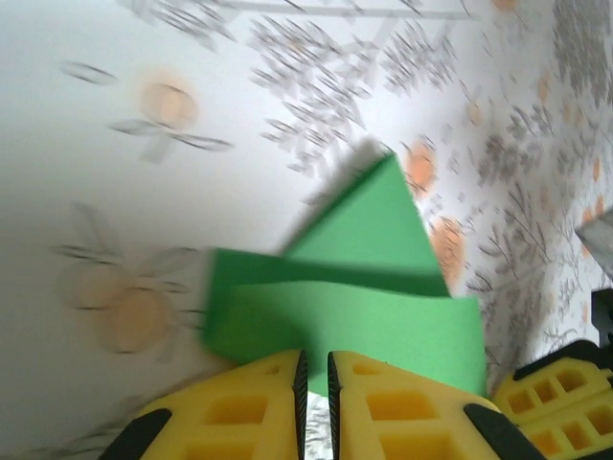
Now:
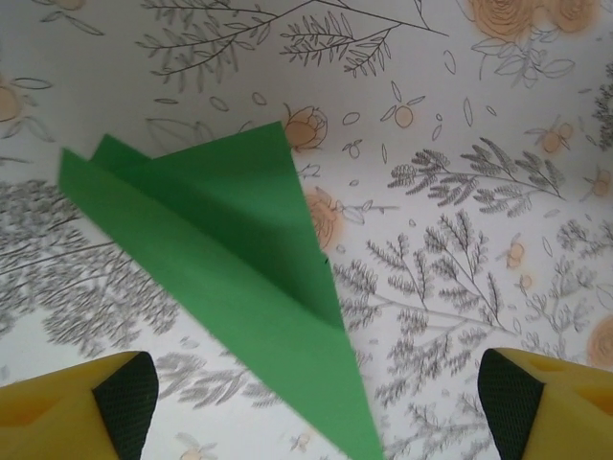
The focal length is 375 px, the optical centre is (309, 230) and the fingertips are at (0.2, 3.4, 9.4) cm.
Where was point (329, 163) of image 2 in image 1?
[444, 188]
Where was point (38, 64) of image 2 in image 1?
[170, 228]
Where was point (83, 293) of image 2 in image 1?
out of view
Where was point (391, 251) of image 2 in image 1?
[491, 243]
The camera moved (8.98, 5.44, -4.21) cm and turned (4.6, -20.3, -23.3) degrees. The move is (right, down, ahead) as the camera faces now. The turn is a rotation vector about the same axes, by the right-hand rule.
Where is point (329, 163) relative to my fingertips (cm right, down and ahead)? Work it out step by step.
In image 1: (444, 188)
Lens distortion: small
Without the rotation = (444, 188) rotated by (-4.6, 20.3, 23.3) degrees = (622, 313)
Parallax in x = 622 - 329 = 293 px
Pixels from centre = 622 - 309 = 313 px
Depth = (focal length * move right - pixels from centre * move ahead) / parallax = (375 * 8.98 - 313 * (-4.21)) / 293 = (3367.5 - (-1317.73)) / 293 = 4685.23 / 293 = 16.0 cm
Right of the camera = (x - centre x) * depth / focal length = (329 - 309) * 16.0 / 375 = 0.9 cm
Down from the camera = (y - centre y) * depth / focal length = (163 - 230) * 16.0 / 375 = -2.9 cm
From the fingertips = (right, down, depth) - fingertips = (0.9, -2.9, 16.0) - (0.2, 3.4, 9.4) = (0.7, -6.3, 6.6) cm
Between the fingers? no
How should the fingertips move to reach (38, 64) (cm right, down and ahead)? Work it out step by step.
In image 1: (170, 228)
Lens distortion: small
Without the rotation = (170, 228) rotated by (-4.6, 20.3, 23.3) degrees = (311, 231)
Parallax in x = 311 - 38 = 273 px
Pixels from centre = 311 - 309 = 2 px
Depth = (focal length * move right - pixels from centre * move ahead) / parallax = (375 * 8.98 - 2 * (-4.21)) / 273 = (3367.5 - (-8.42)) / 273 = 3375.92 / 273 = 12.4 cm
Right of the camera ≈ -9.1 cm
Down from the camera ≈ -5.6 cm
From the fingertips = (right, down, depth) - fingertips = (-9.1, -5.6, 12.4) - (0.2, 3.4, 9.4) = (-9.3, -9.0, 3.0) cm
Between the fingers? no
